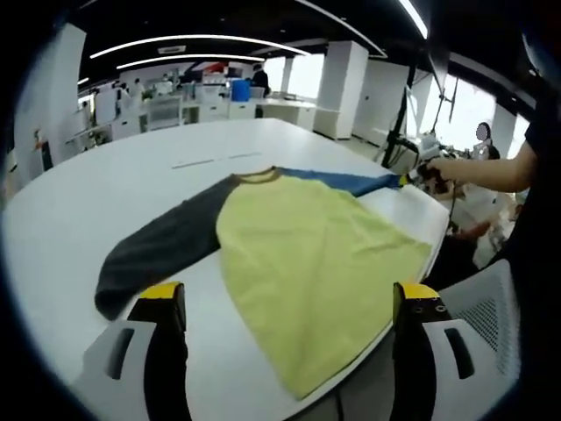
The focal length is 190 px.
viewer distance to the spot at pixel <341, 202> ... 16.1 in
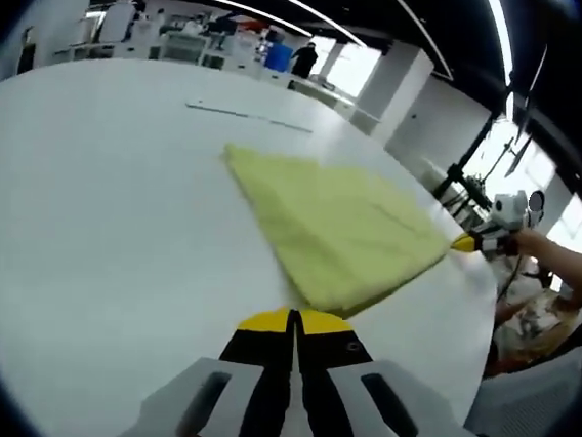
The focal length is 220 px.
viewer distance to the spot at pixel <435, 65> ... 118.8 in
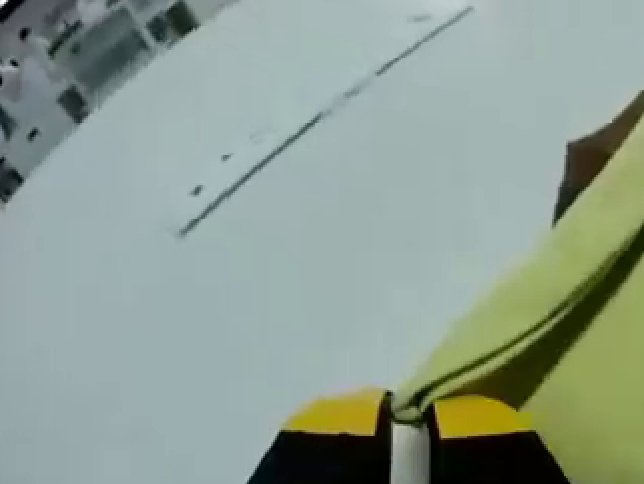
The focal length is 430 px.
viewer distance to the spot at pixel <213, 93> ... 16.3 in
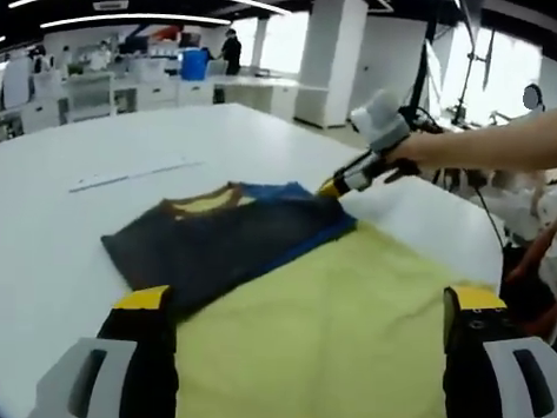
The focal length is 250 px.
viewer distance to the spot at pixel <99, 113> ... 63.5 in
